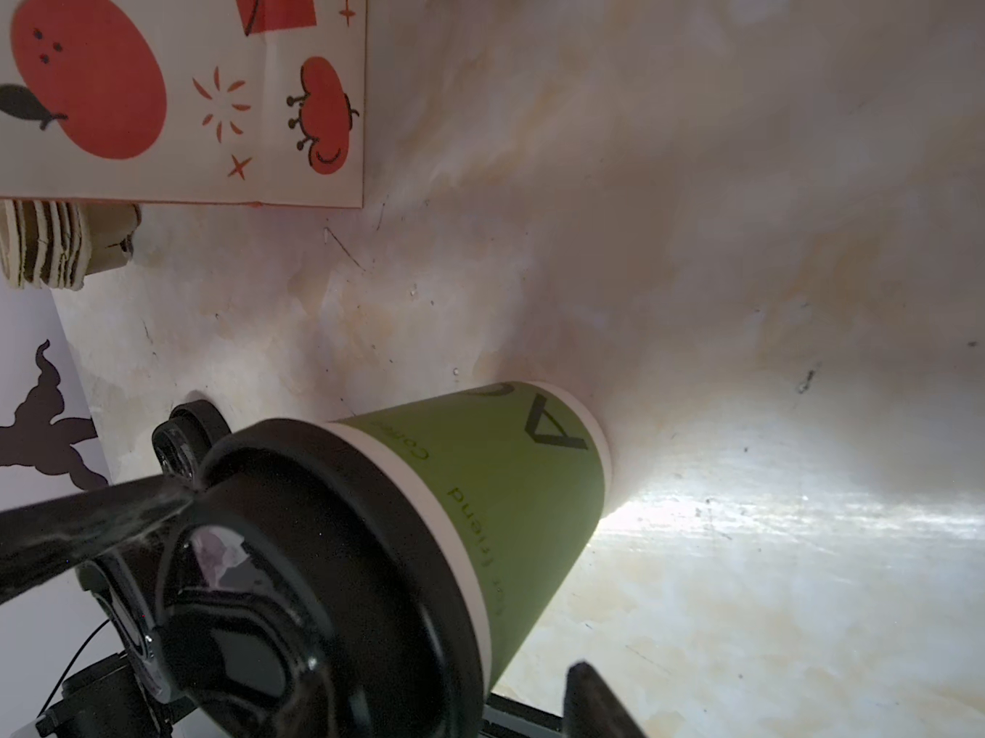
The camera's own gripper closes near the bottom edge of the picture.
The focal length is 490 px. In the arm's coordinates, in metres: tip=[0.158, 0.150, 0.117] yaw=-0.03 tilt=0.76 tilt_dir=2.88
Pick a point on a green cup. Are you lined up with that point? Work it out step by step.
Green cup: at (496, 458)
Going straight down, the gripper lands at: (439, 692)
Error right in the image ≈ -0.018 m (as if seen from straight overhead; perspective puts the point's pixel right of the landing spot)
Error up in the image ≈ 0.027 m
Image right, in the arm's axes = (cos(yaw), sin(yaw)) = (cos(-0.03), sin(-0.03)) = (1.000, -0.030)
Image up, in the arm's axes = (-sin(yaw), cos(yaw)) = (0.030, 1.000)
Move = error right × image right + error up × image up = -0.018 × (1.000, -0.030) + 0.027 × (0.030, 1.000) = (-0.017, 0.028) m
Goal = tip + move = (0.158, 0.150) + (-0.017, 0.028) = (0.141, 0.178) m
Distance to move = √((-0.017)² + 0.028²) = 0.033 m
Lined up (within 0.02 m)? 0.033 ≥ 0.02, so no
